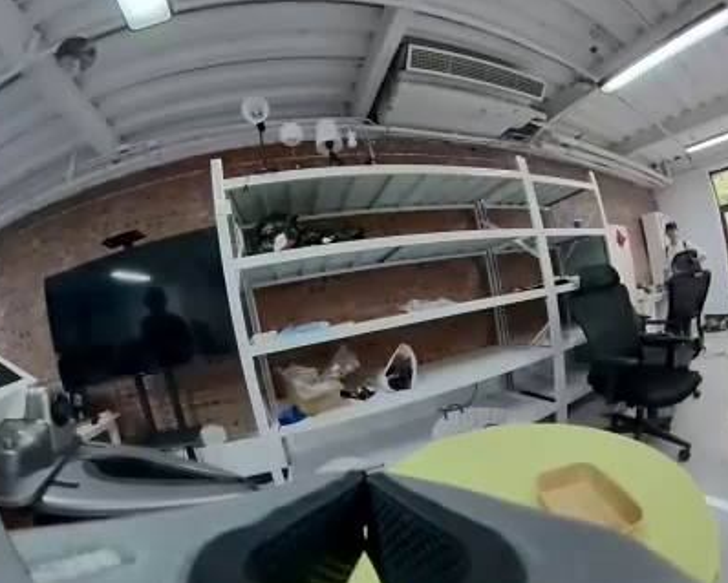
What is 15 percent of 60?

15 percent of 60 is 9.

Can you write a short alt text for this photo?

A wide-angle view of a workshop-like room with white metal shelving against a brick wall and a round yellow table in front.

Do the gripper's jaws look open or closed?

Closed, or nearly so

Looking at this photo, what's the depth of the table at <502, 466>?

~0.46 meters

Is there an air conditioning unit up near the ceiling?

Yes, an air conditioning unit hangs near the ceiling above the shelves.

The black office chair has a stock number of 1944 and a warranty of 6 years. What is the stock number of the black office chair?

1944

